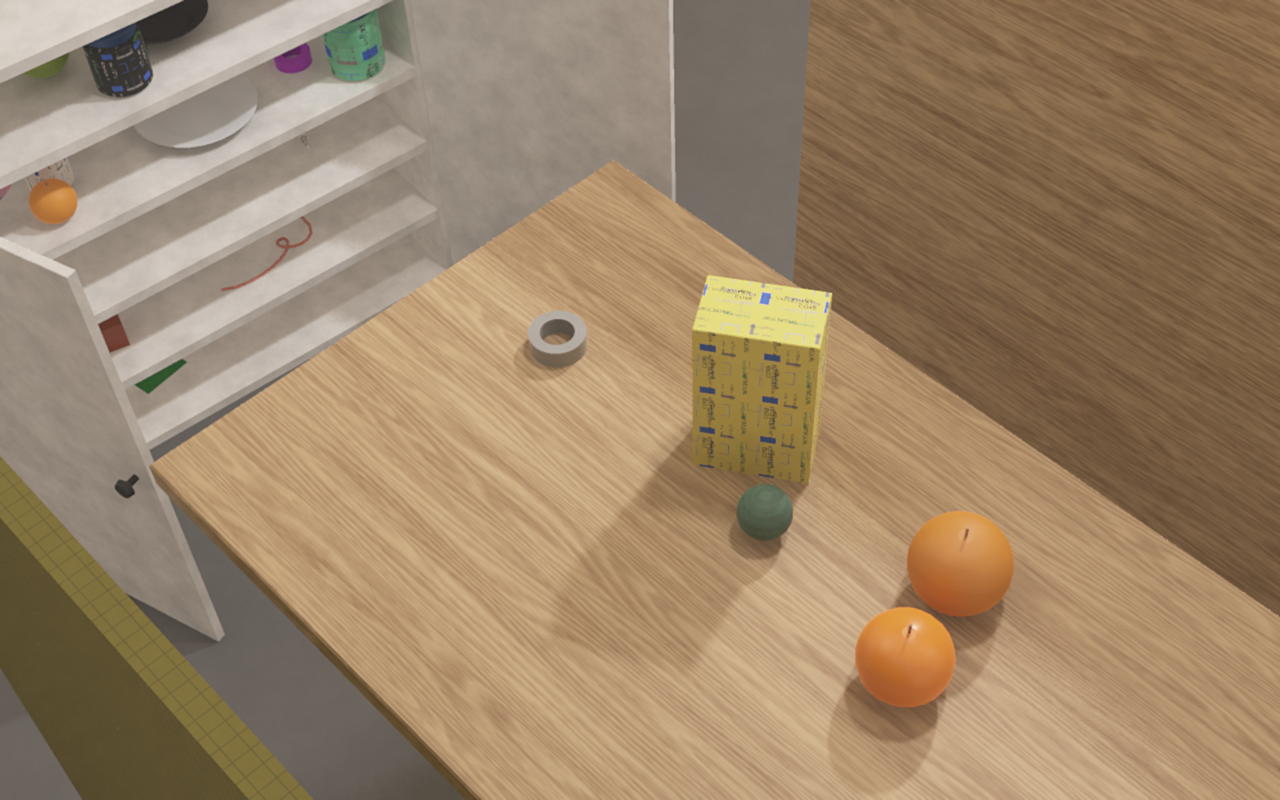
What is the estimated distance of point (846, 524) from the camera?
53.61 inches

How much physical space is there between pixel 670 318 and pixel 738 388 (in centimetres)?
21.8

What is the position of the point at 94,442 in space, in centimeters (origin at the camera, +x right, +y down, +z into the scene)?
(-70.2, 5.5, 212.2)

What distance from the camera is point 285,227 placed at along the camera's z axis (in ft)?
8.973

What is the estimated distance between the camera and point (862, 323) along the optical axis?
2.043 m

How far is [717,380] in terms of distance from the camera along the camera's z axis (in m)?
1.314

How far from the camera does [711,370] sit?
51.44 inches

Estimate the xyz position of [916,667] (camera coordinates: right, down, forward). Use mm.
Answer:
(202, 195, 1203)

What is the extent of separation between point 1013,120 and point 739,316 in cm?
51.7

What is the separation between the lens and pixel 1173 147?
151.3 centimetres

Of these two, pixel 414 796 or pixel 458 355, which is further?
pixel 414 796

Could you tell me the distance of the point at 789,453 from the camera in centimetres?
136.4

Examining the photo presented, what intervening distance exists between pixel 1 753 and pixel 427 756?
4.261 feet

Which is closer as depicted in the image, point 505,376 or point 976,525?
point 976,525

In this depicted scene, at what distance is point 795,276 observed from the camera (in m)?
2.096

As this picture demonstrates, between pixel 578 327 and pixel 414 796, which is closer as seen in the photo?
pixel 578 327

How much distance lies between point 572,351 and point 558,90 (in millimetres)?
1070

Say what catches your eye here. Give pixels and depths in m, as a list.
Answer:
- box (758, 377): 1.300 m
